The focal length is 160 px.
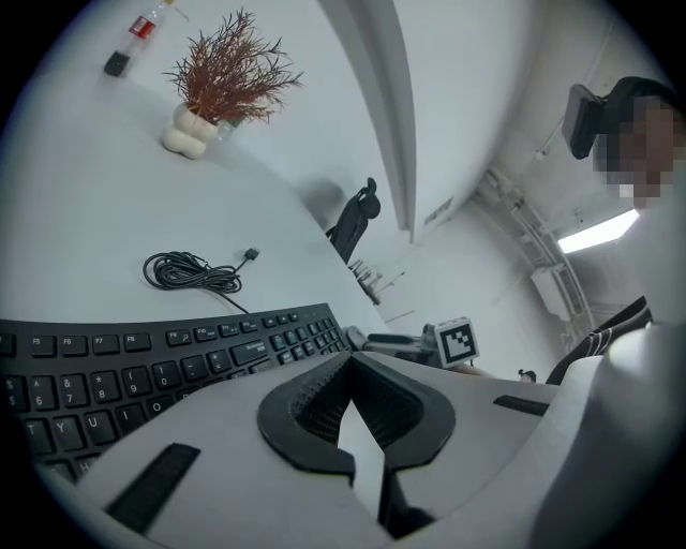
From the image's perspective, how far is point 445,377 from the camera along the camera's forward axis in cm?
6.4

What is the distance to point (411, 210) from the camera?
1693mm

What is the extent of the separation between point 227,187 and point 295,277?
0.243m

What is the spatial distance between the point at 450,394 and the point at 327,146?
0.957 meters

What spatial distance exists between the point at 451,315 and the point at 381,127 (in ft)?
9.698

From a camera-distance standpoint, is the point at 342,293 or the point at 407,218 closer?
the point at 342,293

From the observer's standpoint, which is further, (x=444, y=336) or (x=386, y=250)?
(x=386, y=250)

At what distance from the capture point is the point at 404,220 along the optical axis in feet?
6.761

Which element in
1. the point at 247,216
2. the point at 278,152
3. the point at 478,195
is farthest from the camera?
the point at 478,195

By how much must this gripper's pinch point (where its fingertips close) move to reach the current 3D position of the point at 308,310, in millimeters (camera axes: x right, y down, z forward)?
(-62, -4, 113)

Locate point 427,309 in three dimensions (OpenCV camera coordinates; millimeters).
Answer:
(1465, 622, 2745)

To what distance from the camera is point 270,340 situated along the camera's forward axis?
142mm

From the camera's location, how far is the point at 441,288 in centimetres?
268.7

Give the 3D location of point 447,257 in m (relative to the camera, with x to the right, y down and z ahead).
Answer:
(1.848, -0.319, 2.689)

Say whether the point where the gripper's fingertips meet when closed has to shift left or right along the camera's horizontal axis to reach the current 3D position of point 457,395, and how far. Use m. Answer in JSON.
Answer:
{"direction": "right", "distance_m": 0.037}

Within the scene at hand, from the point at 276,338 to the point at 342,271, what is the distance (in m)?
0.421

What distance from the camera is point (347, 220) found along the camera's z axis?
79.3cm

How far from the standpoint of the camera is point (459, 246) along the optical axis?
8.598 ft

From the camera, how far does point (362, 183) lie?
1.079 m

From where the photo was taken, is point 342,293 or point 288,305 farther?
point 342,293

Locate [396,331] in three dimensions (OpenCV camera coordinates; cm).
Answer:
(93.7, 107.5, 291.2)

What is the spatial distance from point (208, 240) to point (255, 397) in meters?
0.198

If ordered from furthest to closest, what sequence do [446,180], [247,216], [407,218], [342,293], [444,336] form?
[407,218] → [446,180] → [342,293] → [247,216] → [444,336]

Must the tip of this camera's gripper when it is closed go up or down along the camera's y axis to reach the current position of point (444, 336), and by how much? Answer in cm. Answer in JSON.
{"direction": "down", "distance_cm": 4.0}

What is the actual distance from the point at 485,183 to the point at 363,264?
2535 mm

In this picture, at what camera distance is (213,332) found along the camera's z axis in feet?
0.322

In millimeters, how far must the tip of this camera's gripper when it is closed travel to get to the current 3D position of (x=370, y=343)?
175
